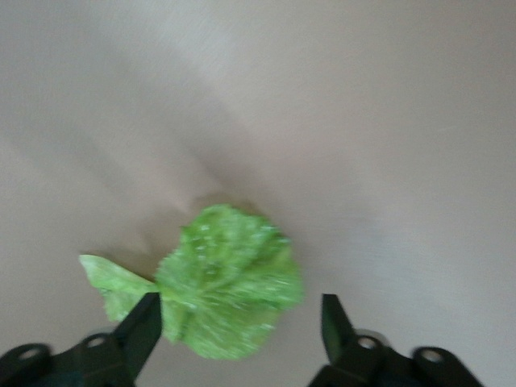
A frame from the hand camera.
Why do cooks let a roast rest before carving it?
Resting helps the meat hold on to its juices, so less runs out when it is sliced.
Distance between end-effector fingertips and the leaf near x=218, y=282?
8.1 cm
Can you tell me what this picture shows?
A bright green, leaf-like object lies on a plain pale surface, with the two black jaws of a gripper at the bottom edge.
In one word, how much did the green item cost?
Unknown
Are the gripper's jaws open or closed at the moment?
They are open.
